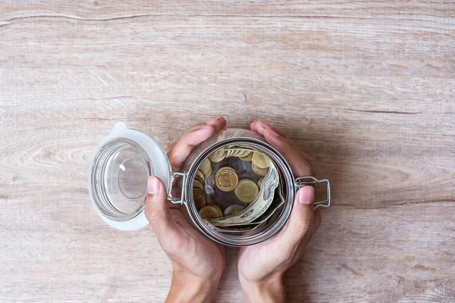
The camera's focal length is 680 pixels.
Q: What is the distance between the camera and the glass lid at pixel x=125, y=176?
a: 35.9 centimetres b: 68.1 centimetres
A: b: 68.1 centimetres
Q: what is distance of the glass jar at pixel x=149, y=158 to the camera
a: 20.2 centimetres b: 36.1 centimetres c: 64.4 centimetres d: 11.4 centimetres
A: c: 64.4 centimetres
Q: depth of the metal jar clasp at pixel x=314, y=181
a: 133.3 centimetres b: 33.5 centimetres c: 66.8 centimetres d: 16.8 centimetres
A: c: 66.8 centimetres
Q: What's the distance from my viewpoint to the point at x=63, y=225?
a: 73.4 centimetres b: 50.9 centimetres c: 105.8 centimetres d: 152.6 centimetres
A: a: 73.4 centimetres
Q: Which is farther from the spot the photo was taken from, the point at x=88, y=1 or the point at x=218, y=166?
a: the point at x=88, y=1 b: the point at x=218, y=166
A: a: the point at x=88, y=1
